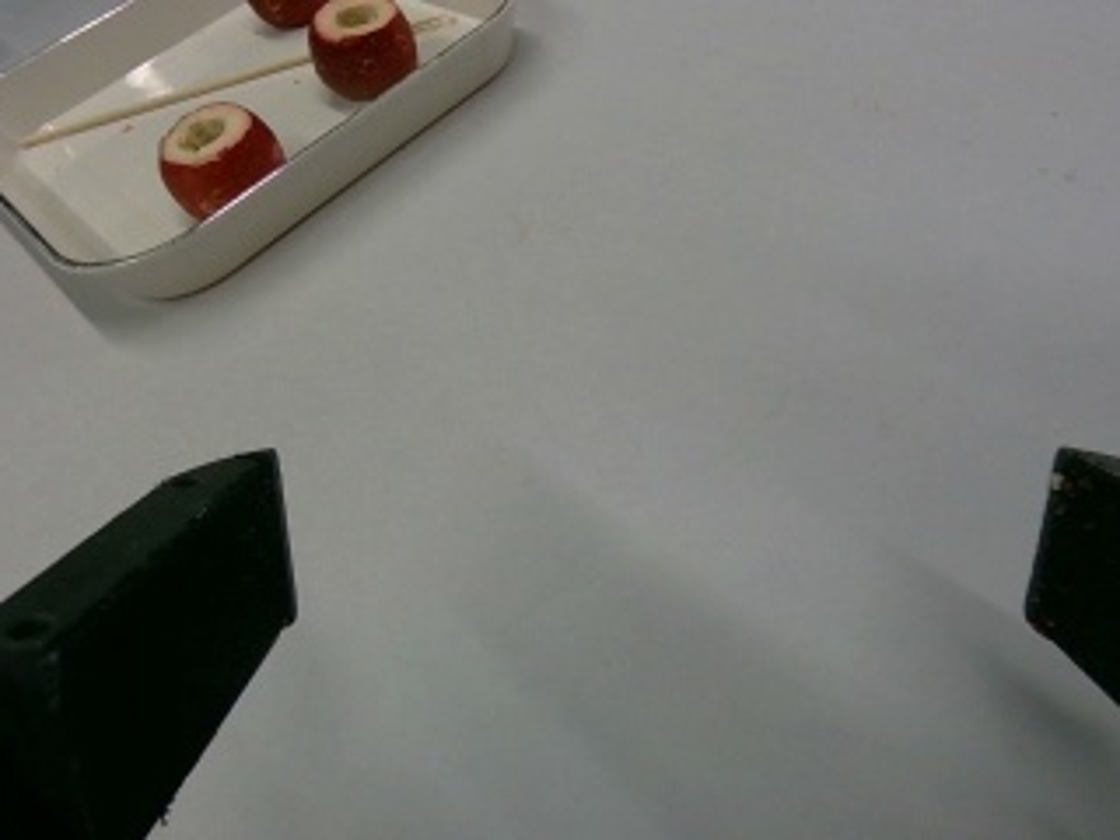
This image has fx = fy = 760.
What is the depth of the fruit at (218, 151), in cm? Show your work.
Actual size ≈ 2.9 cm
Opposite edges: (169, 187), (262, 119)
Size in pixels = √((262 - 169)² + (187 - 119)²) = 115 px
Distance = focal length · actual size / size in pixels = 760 · 2.9 / 115 = 19.2 cm
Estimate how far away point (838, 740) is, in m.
0.102
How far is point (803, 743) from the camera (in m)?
0.103
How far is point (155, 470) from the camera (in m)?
0.158
